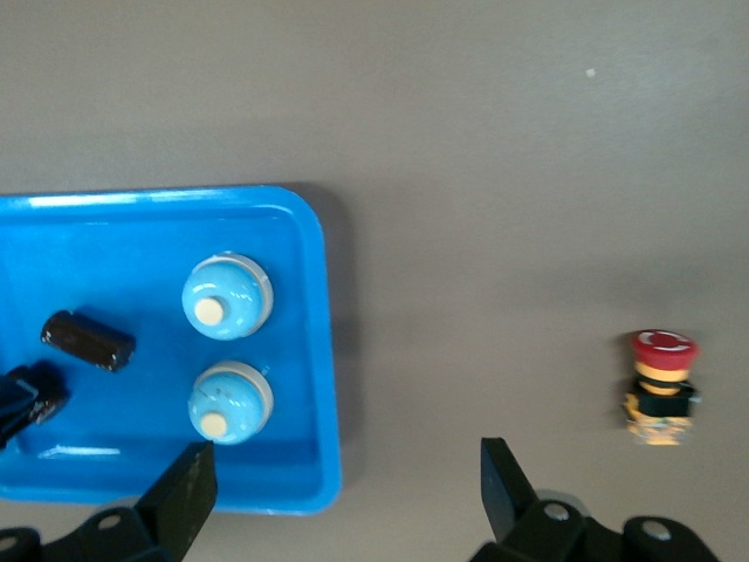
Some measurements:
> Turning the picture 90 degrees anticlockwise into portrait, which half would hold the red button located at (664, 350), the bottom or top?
top
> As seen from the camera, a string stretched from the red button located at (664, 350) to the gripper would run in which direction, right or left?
left
